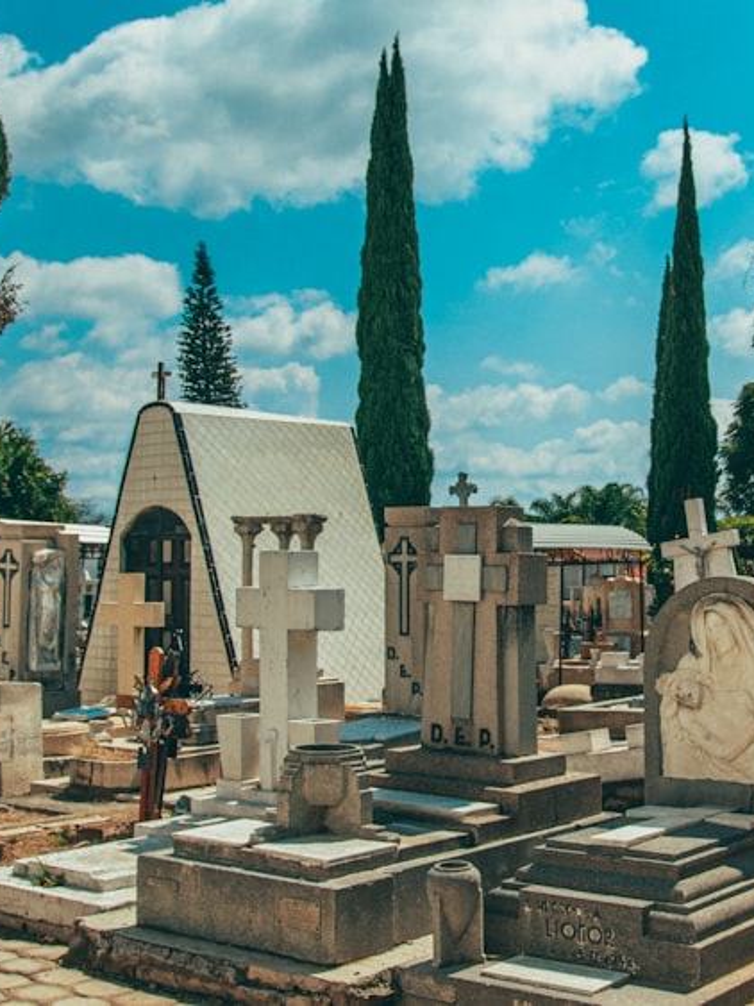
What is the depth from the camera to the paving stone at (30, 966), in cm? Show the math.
Edge pixels: (0, 964), (54, 969)
Actual size parallel to the image plane ≈ 30.1 cm
Size in pixels = √((54 - 0)² + (969 - 964)²) = 54 px
Focal length ≈ 1290 px
Depth = focal length · actual size / size in pixels = 1290 · 30.1 / 54 = 719.1 cm
